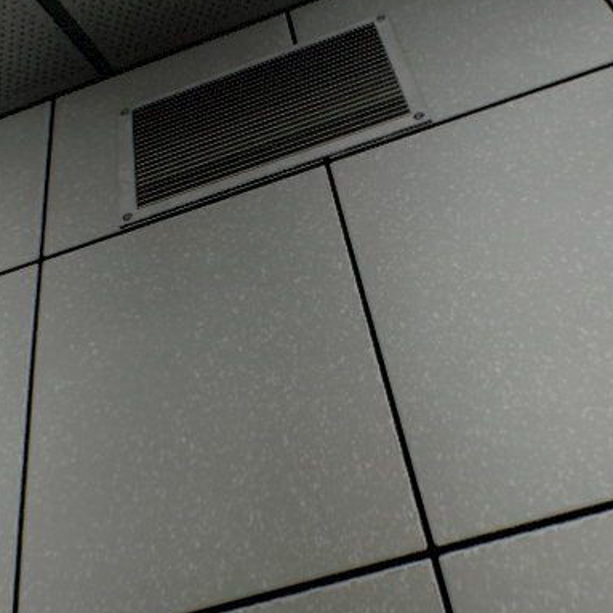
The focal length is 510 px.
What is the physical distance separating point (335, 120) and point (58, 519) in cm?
124

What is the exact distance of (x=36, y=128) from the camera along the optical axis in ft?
6.17

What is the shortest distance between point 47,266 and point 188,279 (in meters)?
0.49

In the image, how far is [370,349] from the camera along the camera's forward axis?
3.94 ft

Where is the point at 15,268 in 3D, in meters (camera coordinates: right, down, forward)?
(-0.88, -0.13, 1.64)

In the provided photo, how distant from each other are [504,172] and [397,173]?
280mm

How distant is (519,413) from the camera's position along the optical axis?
105cm

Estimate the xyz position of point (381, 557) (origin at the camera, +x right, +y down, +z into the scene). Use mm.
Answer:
(154, 490, 1044)

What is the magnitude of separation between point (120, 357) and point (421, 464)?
0.82 meters

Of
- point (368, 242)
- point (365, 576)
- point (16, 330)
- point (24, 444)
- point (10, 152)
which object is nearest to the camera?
point (365, 576)

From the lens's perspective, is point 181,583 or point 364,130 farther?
point 364,130

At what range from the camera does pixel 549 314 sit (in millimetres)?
1101

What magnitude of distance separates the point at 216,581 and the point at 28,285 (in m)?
1.02

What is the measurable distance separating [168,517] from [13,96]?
1.57 metres

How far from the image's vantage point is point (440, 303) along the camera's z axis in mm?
1188

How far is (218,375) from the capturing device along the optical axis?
1299mm

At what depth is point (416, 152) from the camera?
53.6 inches

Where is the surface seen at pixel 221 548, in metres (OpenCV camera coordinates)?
(-0.17, 0.50, 1.15)

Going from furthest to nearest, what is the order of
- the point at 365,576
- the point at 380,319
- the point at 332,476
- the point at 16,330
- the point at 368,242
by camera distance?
the point at 16,330, the point at 368,242, the point at 380,319, the point at 332,476, the point at 365,576

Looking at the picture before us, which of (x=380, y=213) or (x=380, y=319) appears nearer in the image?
(x=380, y=319)

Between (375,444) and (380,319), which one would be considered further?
(380,319)

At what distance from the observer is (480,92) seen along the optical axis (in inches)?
53.9

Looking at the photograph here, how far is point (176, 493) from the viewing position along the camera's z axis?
1223 millimetres
